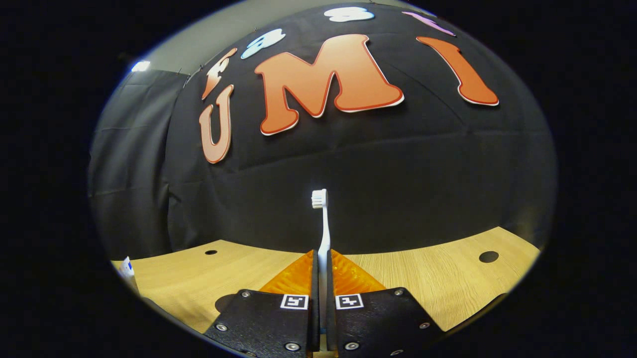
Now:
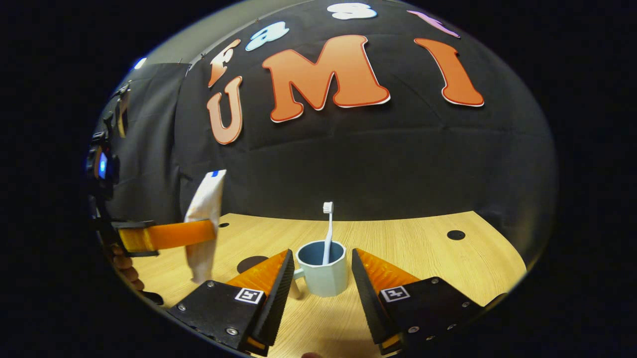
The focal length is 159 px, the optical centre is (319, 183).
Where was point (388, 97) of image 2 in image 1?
[401, 97]
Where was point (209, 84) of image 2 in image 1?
[203, 96]
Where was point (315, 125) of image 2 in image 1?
[314, 136]
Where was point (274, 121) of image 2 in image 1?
[264, 134]
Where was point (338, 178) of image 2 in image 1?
[345, 202]
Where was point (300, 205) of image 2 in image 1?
[298, 235]
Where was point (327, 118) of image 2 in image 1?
[328, 127]
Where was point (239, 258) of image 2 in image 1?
[219, 294]
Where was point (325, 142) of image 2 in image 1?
[327, 158]
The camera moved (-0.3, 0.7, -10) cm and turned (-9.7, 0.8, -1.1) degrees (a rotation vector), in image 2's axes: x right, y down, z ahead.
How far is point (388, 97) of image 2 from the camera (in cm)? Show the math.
Same point in image 1: (401, 97)
Lens distortion: too large to triangulate
Depth ≈ 31.8 cm
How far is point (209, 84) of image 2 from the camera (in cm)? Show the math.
Same point in image 1: (203, 96)
Lens distortion: too large to triangulate
Depth ≈ 52.1 cm
